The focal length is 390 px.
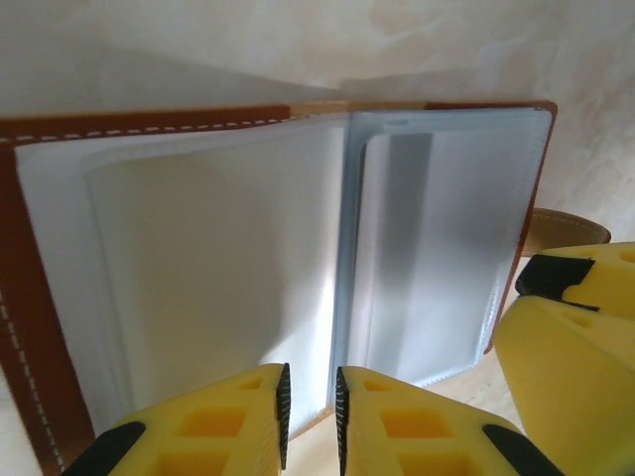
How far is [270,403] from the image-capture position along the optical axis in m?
0.07

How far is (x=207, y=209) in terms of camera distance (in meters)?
0.08

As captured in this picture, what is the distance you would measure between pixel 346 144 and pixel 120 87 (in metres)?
0.05

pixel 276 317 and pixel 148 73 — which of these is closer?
pixel 148 73

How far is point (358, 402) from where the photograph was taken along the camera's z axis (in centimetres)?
7.2

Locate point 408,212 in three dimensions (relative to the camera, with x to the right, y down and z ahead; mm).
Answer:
(27, -8, 107)

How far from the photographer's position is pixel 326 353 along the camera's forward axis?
11.8 centimetres

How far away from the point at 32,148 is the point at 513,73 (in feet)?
0.42

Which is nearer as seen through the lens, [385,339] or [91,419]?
[91,419]

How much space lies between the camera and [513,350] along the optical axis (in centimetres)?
9.2

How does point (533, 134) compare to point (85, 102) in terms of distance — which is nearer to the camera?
point (85, 102)

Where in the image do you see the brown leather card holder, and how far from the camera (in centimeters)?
[20,297], 7.3 centimeters

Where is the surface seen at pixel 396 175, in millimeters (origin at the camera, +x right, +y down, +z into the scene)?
(22, -17, 100)

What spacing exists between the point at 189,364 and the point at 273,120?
0.203 feet

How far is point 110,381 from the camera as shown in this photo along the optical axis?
0.288 ft

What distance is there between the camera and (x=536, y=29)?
0.12 metres

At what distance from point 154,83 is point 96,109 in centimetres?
1.1

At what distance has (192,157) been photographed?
0.257 feet
